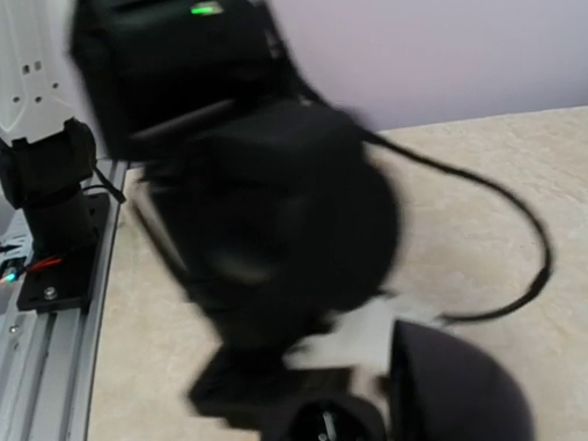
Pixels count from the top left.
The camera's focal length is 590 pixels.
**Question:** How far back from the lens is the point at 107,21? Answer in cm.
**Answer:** 21.8 cm

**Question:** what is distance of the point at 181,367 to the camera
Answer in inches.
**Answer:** 17.2 in

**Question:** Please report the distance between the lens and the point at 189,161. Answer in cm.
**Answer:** 22.3 cm

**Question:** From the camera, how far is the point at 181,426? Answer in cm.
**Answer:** 38.7 cm

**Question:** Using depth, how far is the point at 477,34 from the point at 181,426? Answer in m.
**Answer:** 0.648 m

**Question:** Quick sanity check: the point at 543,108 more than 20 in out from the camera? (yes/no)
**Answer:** yes

